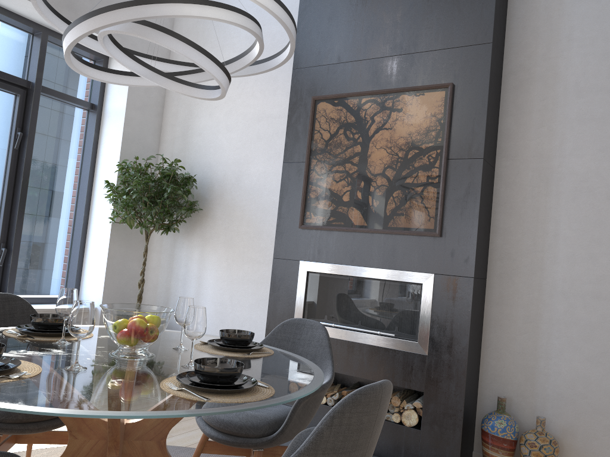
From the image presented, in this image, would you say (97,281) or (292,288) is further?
(97,281)

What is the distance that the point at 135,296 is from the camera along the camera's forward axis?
5106 mm

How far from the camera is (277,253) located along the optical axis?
3978 millimetres

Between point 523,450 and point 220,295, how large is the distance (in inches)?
104

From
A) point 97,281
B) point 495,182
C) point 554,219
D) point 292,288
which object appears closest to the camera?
point 554,219

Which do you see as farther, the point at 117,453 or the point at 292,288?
the point at 292,288

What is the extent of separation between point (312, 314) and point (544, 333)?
1.52 meters

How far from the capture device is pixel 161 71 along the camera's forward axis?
231 centimetres

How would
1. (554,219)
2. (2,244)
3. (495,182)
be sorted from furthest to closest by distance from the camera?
(2,244) > (495,182) > (554,219)

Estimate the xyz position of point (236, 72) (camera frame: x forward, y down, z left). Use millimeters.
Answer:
(2526, -745, 326)

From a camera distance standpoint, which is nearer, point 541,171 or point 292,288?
point 541,171

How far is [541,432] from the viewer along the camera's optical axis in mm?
3065

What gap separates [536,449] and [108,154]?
420cm

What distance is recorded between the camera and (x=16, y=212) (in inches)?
175

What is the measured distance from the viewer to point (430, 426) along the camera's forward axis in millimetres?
3238

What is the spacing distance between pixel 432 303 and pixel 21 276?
11.6 feet

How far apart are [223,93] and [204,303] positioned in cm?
294

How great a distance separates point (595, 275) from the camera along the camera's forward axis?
124 inches

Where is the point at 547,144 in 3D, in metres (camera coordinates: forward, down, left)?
(3.35, -0.53, -1.54)

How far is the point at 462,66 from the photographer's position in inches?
133

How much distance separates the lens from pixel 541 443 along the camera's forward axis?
3.01 metres

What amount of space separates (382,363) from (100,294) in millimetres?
2751

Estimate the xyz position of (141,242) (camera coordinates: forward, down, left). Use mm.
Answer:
(5137, 136, 1590)
